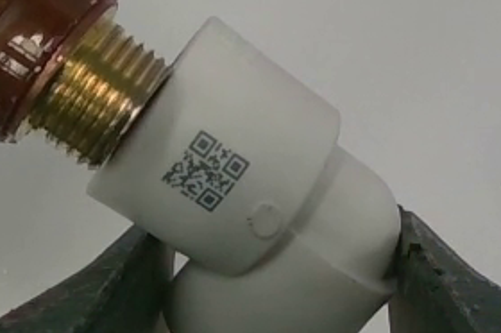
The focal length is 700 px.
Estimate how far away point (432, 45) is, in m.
0.485
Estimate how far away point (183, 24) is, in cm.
42.1
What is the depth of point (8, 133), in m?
0.099
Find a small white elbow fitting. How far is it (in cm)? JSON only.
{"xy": [233, 169], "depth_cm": 10.7}
